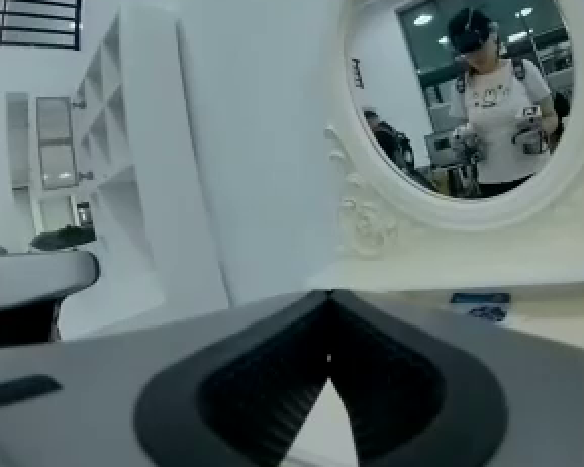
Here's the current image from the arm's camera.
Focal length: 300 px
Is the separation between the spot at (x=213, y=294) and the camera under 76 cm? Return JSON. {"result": false}
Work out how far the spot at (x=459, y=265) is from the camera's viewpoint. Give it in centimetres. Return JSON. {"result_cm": 51.2}
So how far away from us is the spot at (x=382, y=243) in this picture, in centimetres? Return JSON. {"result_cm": 66.9}
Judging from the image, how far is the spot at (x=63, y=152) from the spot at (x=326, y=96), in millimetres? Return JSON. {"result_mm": 1764}
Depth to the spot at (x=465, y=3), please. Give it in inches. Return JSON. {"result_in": 15.9}
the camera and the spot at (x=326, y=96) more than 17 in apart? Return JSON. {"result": true}
